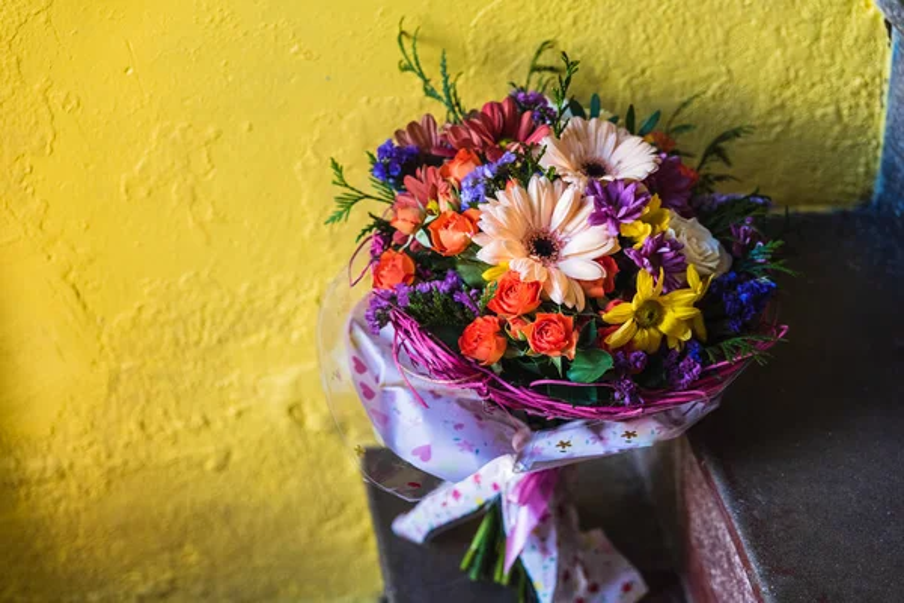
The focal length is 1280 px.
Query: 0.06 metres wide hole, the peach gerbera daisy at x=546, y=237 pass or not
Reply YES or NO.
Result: NO.
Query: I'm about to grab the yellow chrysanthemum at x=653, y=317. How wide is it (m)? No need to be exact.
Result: 0.06 metres.
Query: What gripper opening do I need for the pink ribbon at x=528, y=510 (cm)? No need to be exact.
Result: 3 centimetres.
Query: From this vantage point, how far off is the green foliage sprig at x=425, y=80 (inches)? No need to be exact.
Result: 39 inches.
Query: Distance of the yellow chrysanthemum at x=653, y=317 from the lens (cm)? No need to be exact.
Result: 85 centimetres.
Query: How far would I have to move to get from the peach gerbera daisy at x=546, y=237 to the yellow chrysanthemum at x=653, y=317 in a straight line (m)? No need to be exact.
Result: 0.09 metres.
